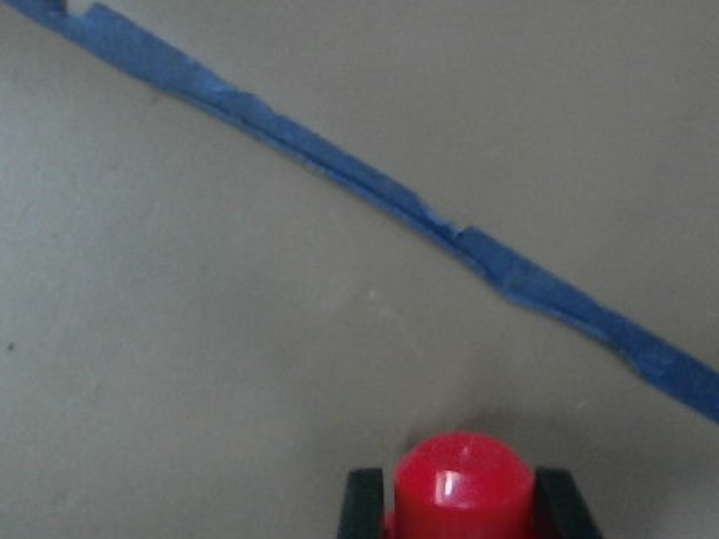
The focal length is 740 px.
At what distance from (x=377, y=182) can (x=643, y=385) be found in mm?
74

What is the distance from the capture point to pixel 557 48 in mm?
151

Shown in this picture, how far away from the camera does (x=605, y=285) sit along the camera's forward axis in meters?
0.158

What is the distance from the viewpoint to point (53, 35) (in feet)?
0.508

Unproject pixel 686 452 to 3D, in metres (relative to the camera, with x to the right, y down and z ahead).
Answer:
(0.074, 0.041, 0.163)

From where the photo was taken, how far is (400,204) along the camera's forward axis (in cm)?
15.7

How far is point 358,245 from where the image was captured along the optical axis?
0.159m

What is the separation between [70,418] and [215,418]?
0.105ft

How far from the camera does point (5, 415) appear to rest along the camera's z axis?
0.169 metres

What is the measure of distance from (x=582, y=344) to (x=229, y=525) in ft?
0.293

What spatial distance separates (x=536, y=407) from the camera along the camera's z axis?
0.535 ft

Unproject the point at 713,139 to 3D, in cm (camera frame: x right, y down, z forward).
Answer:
(7.5, -2.8, 15.2)

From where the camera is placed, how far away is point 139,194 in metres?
0.159

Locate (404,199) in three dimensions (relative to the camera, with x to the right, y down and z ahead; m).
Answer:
(0.010, -0.015, 0.157)

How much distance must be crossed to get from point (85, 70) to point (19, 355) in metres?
0.063

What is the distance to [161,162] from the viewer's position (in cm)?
15.8

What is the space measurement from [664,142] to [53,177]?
0.425ft

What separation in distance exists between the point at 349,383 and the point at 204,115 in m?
0.066
